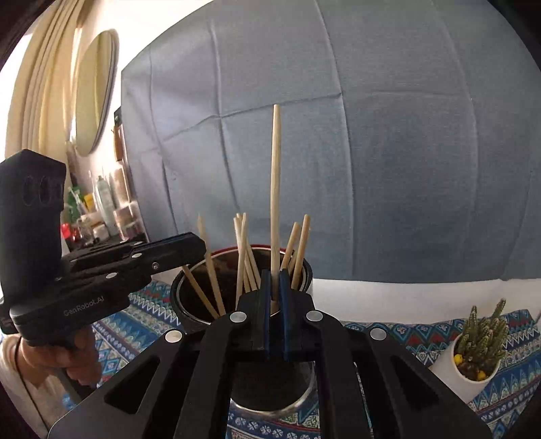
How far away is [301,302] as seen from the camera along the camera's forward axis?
93 mm

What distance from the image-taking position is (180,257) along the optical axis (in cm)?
13.0

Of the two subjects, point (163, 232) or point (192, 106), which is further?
point (163, 232)

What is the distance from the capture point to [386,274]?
310 mm

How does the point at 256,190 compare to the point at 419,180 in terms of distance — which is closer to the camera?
the point at 419,180

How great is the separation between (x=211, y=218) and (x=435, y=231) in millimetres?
418

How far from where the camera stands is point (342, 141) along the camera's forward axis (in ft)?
0.871

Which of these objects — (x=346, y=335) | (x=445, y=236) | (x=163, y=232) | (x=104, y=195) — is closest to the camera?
(x=346, y=335)

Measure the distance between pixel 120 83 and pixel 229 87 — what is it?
456 millimetres

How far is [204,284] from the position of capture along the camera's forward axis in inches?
6.78

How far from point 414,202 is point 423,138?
0.095m

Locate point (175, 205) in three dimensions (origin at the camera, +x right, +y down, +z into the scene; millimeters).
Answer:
(-226, -46, 460)

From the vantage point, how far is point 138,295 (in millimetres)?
380

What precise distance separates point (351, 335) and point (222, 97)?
14.86 inches

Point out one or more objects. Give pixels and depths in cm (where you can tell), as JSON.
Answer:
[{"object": "patterned blue cloth", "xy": [408, 334], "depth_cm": 21.2}, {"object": "white pot", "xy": [455, 376]}, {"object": "dark metal cup", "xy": [189, 297], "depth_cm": 15.0}]

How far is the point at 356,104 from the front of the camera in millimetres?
235

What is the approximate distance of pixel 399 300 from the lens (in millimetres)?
293

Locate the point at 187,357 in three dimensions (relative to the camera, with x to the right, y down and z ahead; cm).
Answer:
(-3.0, 4.9, 6.1)
